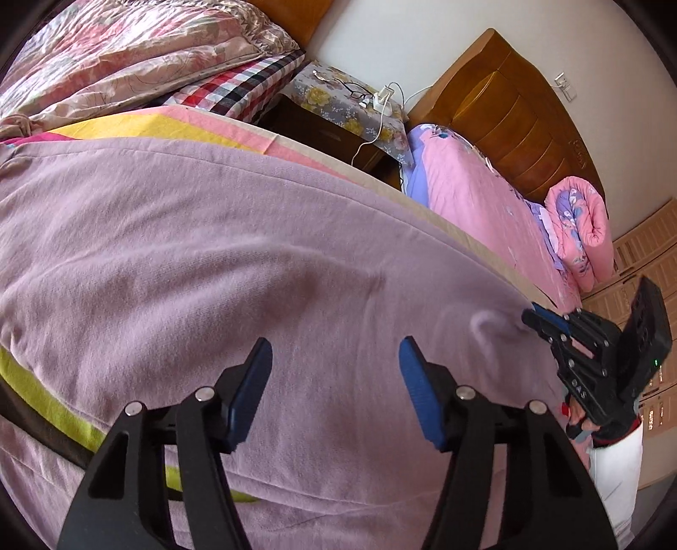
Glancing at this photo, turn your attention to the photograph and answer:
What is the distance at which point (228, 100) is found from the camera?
1.670ft

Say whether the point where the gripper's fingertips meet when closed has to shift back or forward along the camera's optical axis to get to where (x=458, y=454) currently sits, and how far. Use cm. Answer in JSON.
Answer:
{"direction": "back", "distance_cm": 7.9}

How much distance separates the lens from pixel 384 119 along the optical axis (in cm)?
87.2

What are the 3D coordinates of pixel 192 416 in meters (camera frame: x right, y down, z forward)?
(-0.043, 0.040, 0.061)

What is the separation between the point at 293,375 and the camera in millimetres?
146

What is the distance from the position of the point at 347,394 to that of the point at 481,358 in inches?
6.43

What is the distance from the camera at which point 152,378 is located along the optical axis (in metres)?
0.099

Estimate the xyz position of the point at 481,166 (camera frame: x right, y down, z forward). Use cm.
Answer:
(61.4, -48.7, 92.4)

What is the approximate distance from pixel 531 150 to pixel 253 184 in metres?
1.487

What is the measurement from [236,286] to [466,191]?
80.1 centimetres

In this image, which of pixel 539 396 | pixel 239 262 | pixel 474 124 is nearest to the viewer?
pixel 239 262

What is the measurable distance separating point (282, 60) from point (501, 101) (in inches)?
38.60

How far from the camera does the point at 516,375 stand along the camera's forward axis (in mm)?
257

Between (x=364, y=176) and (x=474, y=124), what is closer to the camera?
(x=364, y=176)

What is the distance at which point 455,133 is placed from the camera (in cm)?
96.7

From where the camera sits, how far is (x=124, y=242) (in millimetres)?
116

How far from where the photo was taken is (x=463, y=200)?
71.0cm

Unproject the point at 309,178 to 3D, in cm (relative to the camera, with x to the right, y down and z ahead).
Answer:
(-2.6, -8.9, 21.7)

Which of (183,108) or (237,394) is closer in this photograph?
(237,394)

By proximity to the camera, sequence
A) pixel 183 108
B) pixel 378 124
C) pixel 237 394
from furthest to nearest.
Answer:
1. pixel 378 124
2. pixel 183 108
3. pixel 237 394

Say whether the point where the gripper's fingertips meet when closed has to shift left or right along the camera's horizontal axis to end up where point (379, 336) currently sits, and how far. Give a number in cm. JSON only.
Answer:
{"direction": "right", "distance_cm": 3.1}

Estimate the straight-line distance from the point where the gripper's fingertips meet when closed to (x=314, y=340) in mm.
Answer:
36

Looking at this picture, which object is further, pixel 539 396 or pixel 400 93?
pixel 400 93

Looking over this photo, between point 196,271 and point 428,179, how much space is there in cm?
88.3

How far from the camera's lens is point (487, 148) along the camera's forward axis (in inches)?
40.66

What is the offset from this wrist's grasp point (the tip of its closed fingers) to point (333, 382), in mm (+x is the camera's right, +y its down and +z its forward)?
(-3, 30, 25)

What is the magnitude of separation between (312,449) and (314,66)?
1.268 m
